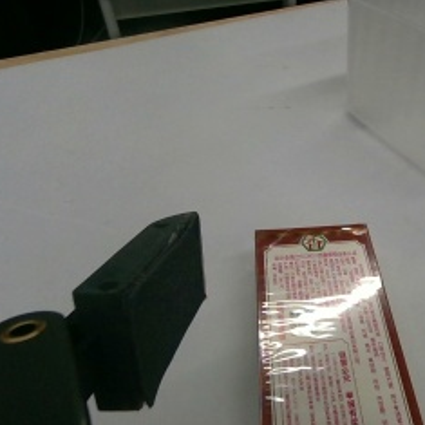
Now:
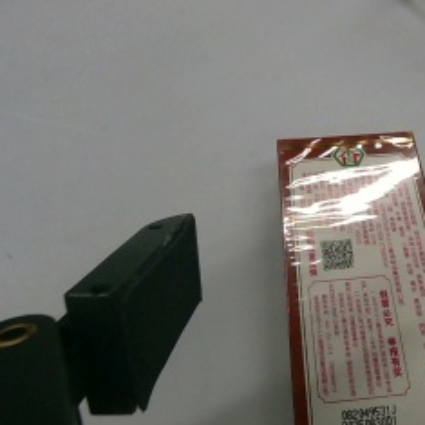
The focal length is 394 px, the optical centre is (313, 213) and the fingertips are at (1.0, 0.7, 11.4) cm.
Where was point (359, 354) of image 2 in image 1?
[321, 407]
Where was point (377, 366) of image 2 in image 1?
[336, 417]
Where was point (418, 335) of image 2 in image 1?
[372, 389]
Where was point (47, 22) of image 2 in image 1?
[68, 140]
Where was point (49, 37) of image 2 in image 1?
[68, 151]
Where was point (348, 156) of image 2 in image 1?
[313, 243]
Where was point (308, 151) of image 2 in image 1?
[280, 238]
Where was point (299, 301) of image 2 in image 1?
[269, 361]
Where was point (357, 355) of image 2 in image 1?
[318, 408]
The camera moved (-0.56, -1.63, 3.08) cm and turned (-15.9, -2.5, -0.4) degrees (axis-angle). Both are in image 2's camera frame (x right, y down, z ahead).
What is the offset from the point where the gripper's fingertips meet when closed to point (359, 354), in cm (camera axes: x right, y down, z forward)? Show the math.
Match in image 1: (321, 407)
Lens distortion: small
With the camera's turn undone = (321, 407) rotated by (15.9, 2.5, 0.4) degrees = (336, 285)
Shift in y = 285 - 354 = -69 px
Pixels from centre = 285 - 213 = 72 px
Depth = (focal length · move down - pixels from centre · move ahead) / shift = (394 · (-1.63) - 72 · 3.08) / (-69) = (-642.22 - 221.76) / (-69) = -863.98 / (-69) = 12.5 cm
Right of the camera = (x - centre x) · depth / focal length = (359 - 313) · 12.5 / 394 = 1.5 cm
Down from the camera = (y - centre y) · depth / focal length = (354 - 213) · 12.5 / 394 = 4.5 cm
From the fingertips = (right, down, depth) - fingertips = (1.5, 4.5, 12.5) - (1.0, 0.7, 11.4) = (0.5, 3.8, 1.1) cm
Between the fingers? no
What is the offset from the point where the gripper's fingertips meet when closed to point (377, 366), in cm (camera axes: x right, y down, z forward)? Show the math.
Match in image 1: (336, 417)
Lens distortion: small
With the camera's turn undone = (336, 417) rotated by (15.9, 2.5, 0.4) degrees = (349, 294)
Shift in y = 294 - 366 = -72 px
Pixels from centre = 294 - 213 = 81 px
Depth = (focal length · move down - pixels from centre · move ahead) / shift = (394 · (-1.63) - 81 · 3.08) / (-72) = (-642.22 - 249.48) / (-72) = -891.7 / (-72) = 12.4 cm
Right of the camera = (x - centre x) · depth / focal length = (377 - 313) · 12.4 / 394 = 2.0 cm
Down from the camera = (y - centre y) · depth / focal length = (366 - 213) · 12.4 / 394 = 4.8 cm
From the fingertips = (right, down, depth) - fingertips = (2.0, 4.8, 12.4) - (1.0, 0.7, 11.4) = (1.0, 4.1, 1.0) cm
Between the fingers? no
